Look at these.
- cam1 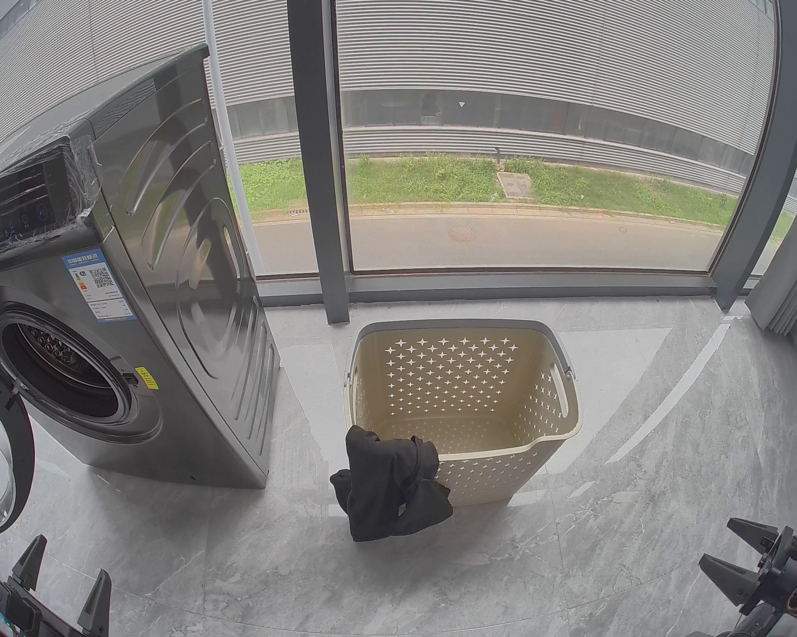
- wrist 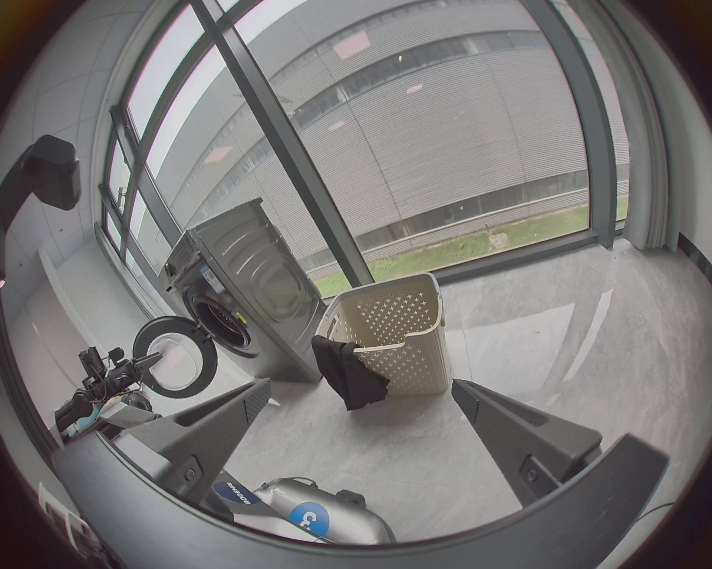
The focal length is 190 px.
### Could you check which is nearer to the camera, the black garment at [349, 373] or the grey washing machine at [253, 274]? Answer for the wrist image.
I'd say the black garment.

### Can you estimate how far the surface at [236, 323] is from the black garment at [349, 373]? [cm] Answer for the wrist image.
I'd say 52.2 centimeters.

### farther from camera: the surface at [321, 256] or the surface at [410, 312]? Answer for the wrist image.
The surface at [321, 256] is deeper.

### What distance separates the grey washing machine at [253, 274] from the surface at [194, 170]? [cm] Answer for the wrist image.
Roughly 116.6 centimeters.

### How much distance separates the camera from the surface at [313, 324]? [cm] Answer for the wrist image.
The camera is 92.2 centimeters from the surface at [313, 324].

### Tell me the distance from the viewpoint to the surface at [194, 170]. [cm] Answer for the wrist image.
Close to 101.1 centimeters.

